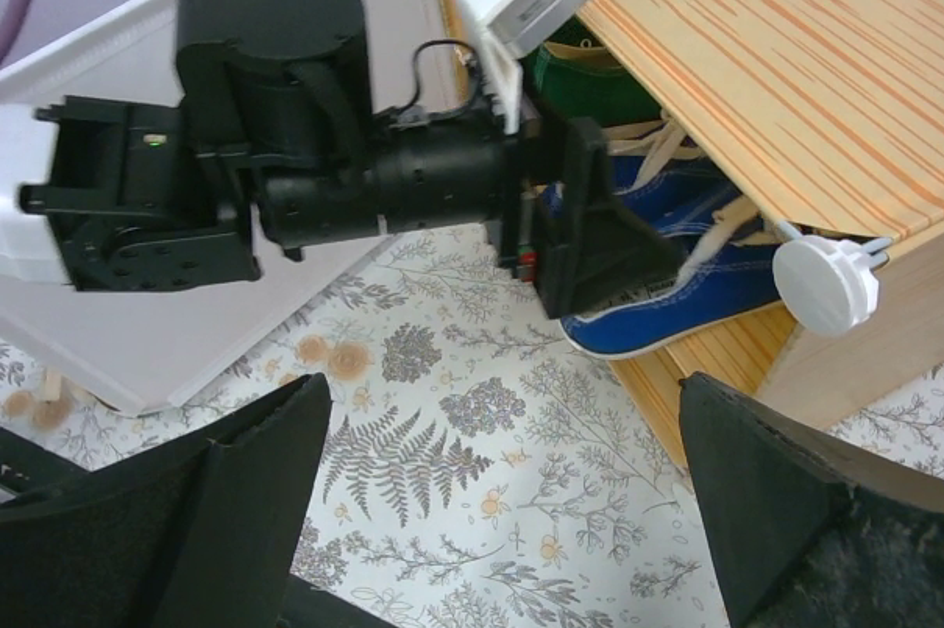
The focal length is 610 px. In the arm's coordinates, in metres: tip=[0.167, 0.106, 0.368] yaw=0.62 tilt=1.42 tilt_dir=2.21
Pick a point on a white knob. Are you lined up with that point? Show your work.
White knob: pixel (827, 282)
Going straight down, the gripper lands at: (557, 584)
Gap right in the picture ≈ 0.102 m
Gap up in the picture ≈ 0.050 m
Picture right, in the arm's axes = (cos(yaw), sin(yaw)) = (cos(0.62), sin(0.62)) = (0.814, 0.581)
Picture up, in the arm's axes = (-sin(yaw), cos(yaw)) = (-0.581, 0.814)
Move = gap right × picture right + gap up × picture up = 0.102 × (0.814, 0.581) + 0.050 × (-0.581, 0.814) = (0.054, 0.100) m
Target = tip + move = (0.167, 0.106) + (0.054, 0.100) = (0.221, 0.206) m
Length of the move = √(0.054² + 0.100²) = 0.114 m
Lined up (within 0.02 m)? 0.114 ≥ 0.02, so no
